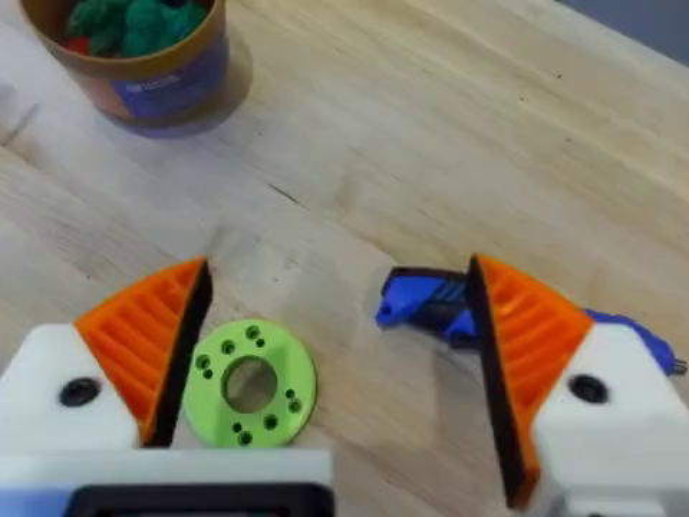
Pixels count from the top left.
the surface at (118, 272) ↔ the bright blue pen-shaped screwdriver at (444, 305) distance (centimeters) ... 23.8
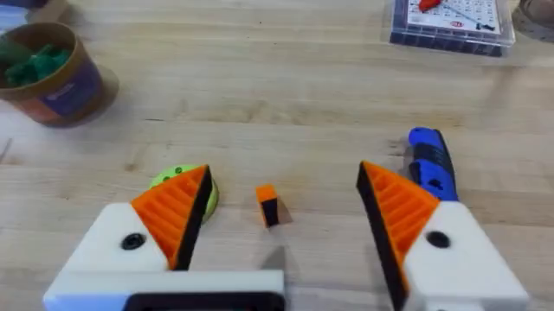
the blue screwdriver at (430, 164) ↔ the bucket at (64, 91) distance (centimeters) ... 49.8
